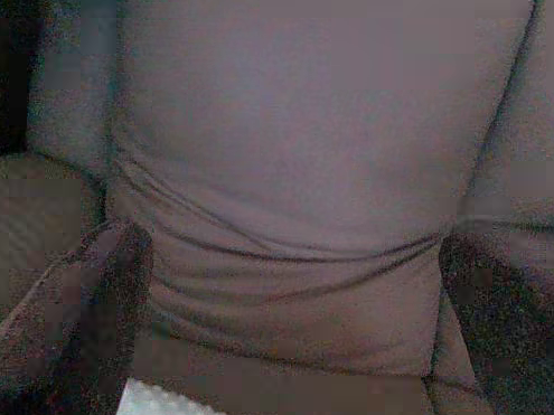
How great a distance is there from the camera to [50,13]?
2.030 ft

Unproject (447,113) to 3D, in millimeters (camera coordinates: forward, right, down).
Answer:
(531, 197, -109)

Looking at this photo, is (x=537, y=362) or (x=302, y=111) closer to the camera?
(x=537, y=362)

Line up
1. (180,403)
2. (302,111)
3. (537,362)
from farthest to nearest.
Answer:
1. (302,111)
2. (180,403)
3. (537,362)

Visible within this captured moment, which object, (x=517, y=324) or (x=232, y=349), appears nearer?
(x=517, y=324)

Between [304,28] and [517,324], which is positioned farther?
[304,28]

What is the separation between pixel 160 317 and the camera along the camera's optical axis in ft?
1.88

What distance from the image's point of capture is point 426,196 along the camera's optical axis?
57.0cm

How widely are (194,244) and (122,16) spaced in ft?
0.98

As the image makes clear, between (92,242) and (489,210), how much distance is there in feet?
2.00

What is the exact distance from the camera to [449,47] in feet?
1.68

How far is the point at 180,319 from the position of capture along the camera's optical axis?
1.868ft

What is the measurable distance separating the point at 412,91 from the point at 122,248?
0.49 meters

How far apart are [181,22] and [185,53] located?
34 mm

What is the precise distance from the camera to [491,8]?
0.51 meters

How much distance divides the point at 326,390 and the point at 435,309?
0.19m

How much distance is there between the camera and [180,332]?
57.1 centimetres

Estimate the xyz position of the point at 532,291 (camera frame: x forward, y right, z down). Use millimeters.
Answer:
(74, 41, 14)

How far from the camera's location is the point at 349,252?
0.58 metres

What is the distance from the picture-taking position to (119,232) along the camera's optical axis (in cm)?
8.7

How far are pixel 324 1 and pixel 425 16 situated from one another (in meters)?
0.11

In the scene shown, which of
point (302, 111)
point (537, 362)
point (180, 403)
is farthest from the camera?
point (302, 111)

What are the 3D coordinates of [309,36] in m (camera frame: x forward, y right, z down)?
(0.501, 0.035, -0.189)
